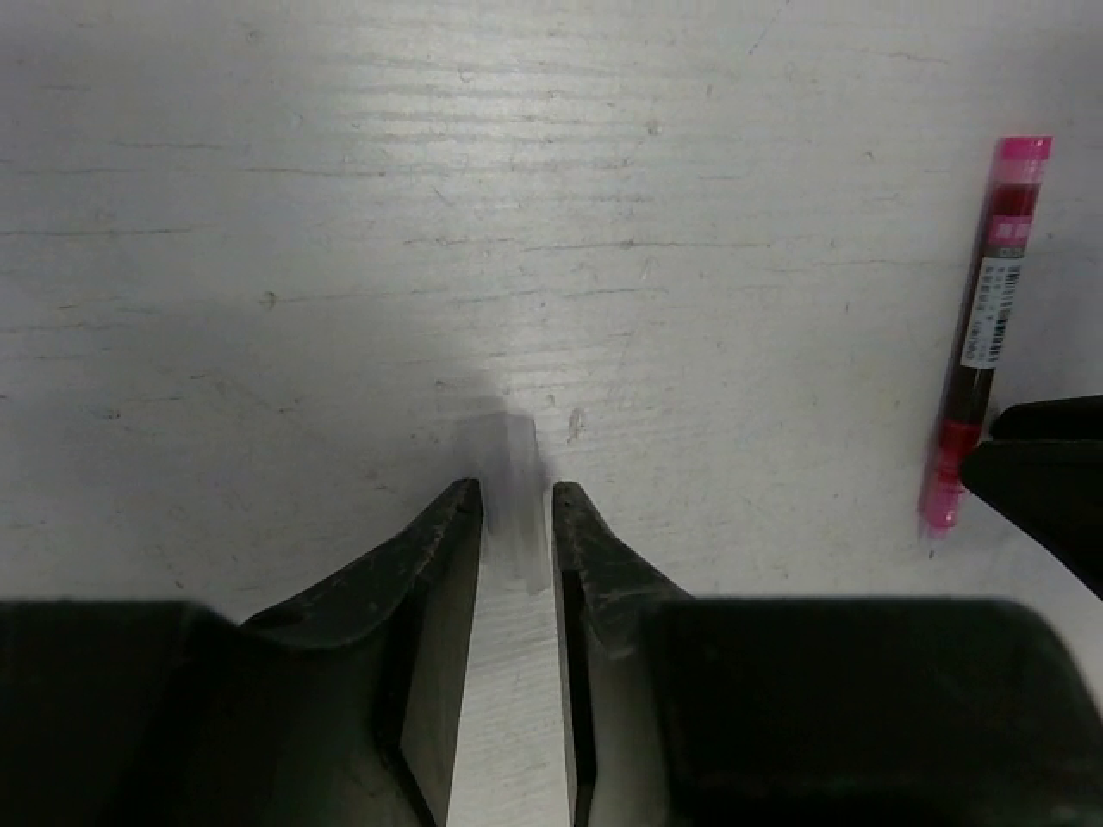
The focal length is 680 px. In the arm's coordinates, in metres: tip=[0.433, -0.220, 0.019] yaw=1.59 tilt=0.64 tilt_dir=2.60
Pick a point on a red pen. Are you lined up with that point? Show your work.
Red pen: pixel (1021, 155)
Where the gripper would land if it went straight down: (506, 486)
Offset right in the picture ≈ 0.131 m
Offset up in the picture ≈ 0.071 m
Picture right, in the arm's axes = (cos(yaw), sin(yaw)) = (cos(1.59), sin(1.59)) = (-0.019, 1.000)
Picture up, in the arm's axes = (-sin(yaw), cos(yaw)) = (-1.000, -0.019)
Move = offset right * picture right + offset up * picture up = 0.131 * (-0.019, 1.000) + 0.071 * (-1.000, -0.019) = (-0.073, 0.130) m
Goal = tip + move = (0.433, -0.220) + (-0.073, 0.130) = (0.360, -0.090) m
Distance to move = sqrt((-0.073)^2 + 0.130^2) = 0.149 m
Lined up (within 0.02 m)? 0.149 >= 0.02, so no
